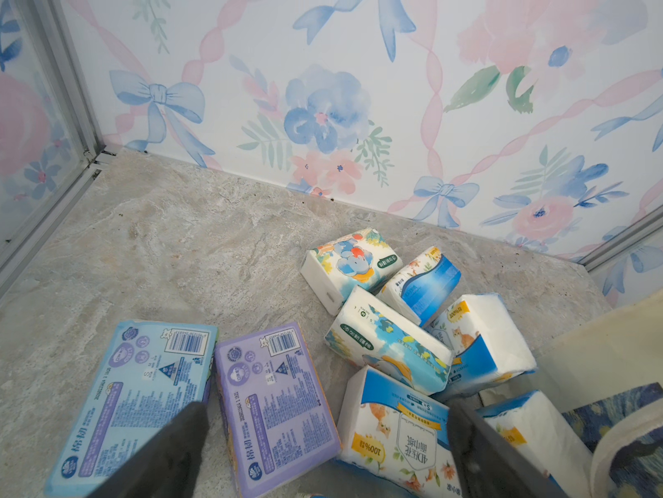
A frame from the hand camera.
If the pale blue pack near (139, 396) is the target, which direction of camera turn would worsen the aim, left or right?
(a) left
(b) right
=> b
Which way should the camera pan to bring the pale blue pack near (139, 396) to the middle of the frame: right or left?
(a) right
(b) left
=> b
If the gripper needs to retreat from the lavender pack near (274, 406), does it go left or right from the camera's viewpoint?
(a) right
(b) left
=> a
